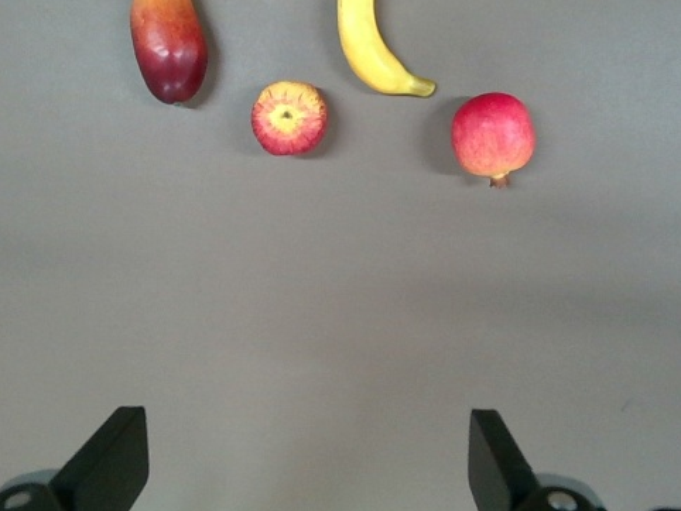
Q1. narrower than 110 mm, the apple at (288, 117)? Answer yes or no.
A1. Yes

